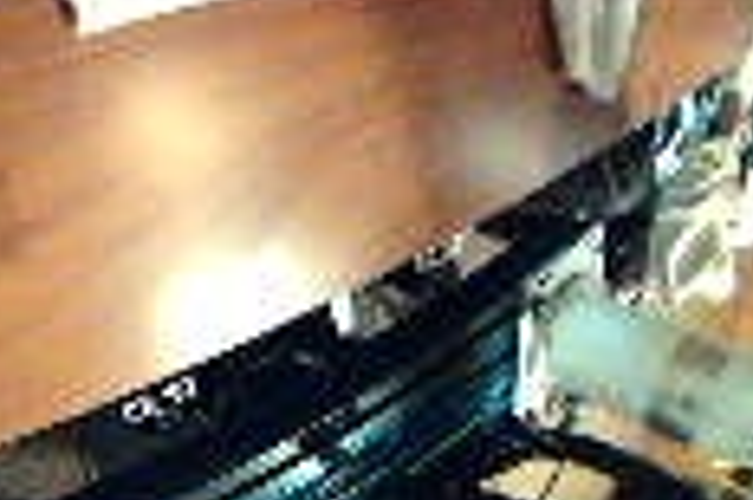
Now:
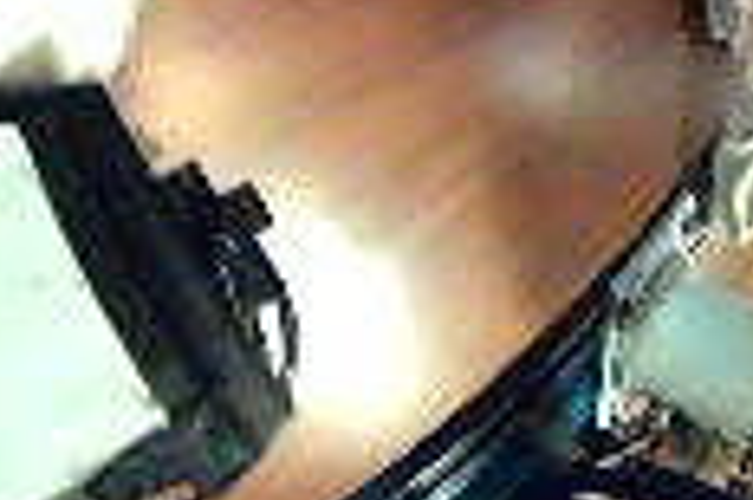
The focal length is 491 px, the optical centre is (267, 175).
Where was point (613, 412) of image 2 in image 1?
[528, 401]
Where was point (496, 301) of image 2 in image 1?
[404, 197]
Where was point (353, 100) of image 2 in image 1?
[332, 59]
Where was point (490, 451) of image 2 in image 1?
[416, 398]
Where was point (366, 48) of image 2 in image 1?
[340, 37]
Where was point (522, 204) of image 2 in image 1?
[420, 140]
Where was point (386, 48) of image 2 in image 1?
[349, 39]
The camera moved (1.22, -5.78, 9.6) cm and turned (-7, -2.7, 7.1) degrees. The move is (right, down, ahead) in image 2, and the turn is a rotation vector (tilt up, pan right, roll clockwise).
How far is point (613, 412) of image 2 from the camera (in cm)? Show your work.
In image 1: (528, 401)
Lens distortion: too large to triangulate
Estimated depth ≈ 32.7 cm
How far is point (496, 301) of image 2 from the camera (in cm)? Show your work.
In image 1: (404, 197)
Lens distortion: too large to triangulate
Estimated depth ≈ 11.9 cm
